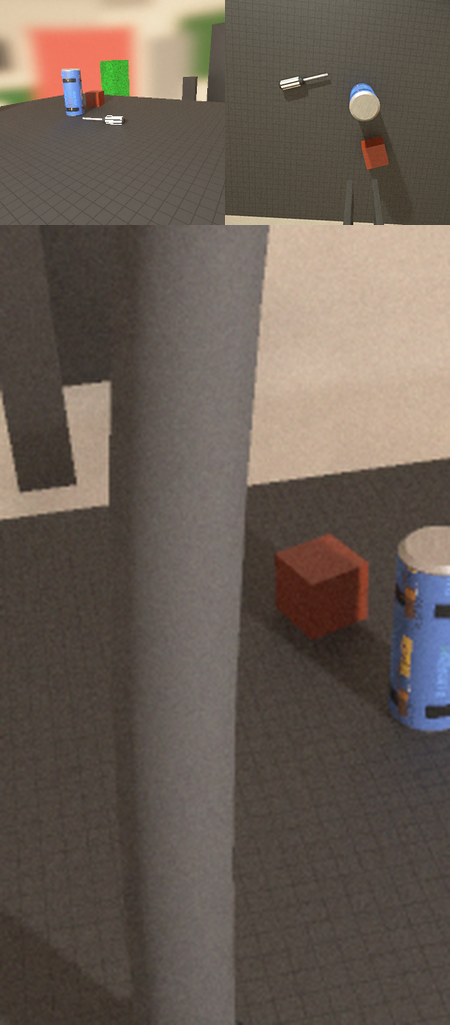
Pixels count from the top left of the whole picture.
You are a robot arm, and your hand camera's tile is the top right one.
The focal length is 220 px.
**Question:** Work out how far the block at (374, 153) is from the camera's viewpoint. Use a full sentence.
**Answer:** The photo places the block at (374, 153) at a depth of 48.8 cm.

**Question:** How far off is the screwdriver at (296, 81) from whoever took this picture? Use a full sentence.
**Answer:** The distance from the camera to the screwdriver at (296, 81) comes out to 49.7 cm.

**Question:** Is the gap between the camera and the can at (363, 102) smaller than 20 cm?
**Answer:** no

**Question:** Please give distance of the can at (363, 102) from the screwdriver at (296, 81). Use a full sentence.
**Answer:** The distance separating the can at (363, 102) and the screwdriver at (296, 81) is roughly 18.3 cm.

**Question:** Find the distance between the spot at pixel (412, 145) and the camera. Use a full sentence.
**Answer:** Along the camera's viewing axis, the spot at pixel (412, 145) is 53.0 cm out.

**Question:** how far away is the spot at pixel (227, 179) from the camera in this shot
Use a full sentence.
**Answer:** The spot at pixel (227, 179) is at a depth of 58.4 cm.

